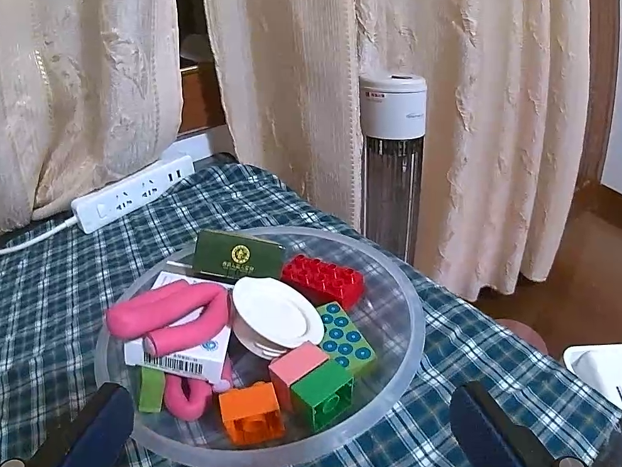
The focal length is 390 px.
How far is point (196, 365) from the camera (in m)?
0.22
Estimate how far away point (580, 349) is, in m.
0.37
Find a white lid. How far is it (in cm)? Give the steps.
Pixel: (276, 311)
Edges: (236, 283), (318, 342)
Span in the image = sqrt((318 - 236)^2 + (342 - 283)^2) = 101 px
True span: about 6.4 cm
Depth = focal length * true span / span in the image = 390 * 6.4 / 101 = 24.7 cm
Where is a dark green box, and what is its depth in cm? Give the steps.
Pixel: (223, 254)
Edges: (195, 249), (281, 266)
Span in the image = sqrt((281 - 195)^2 + (266 - 249)^2) = 88 px
True span: about 6.3 cm
Depth = focal length * true span / span in the image = 390 * 6.3 / 88 = 27.9 cm
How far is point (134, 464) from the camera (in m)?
0.20
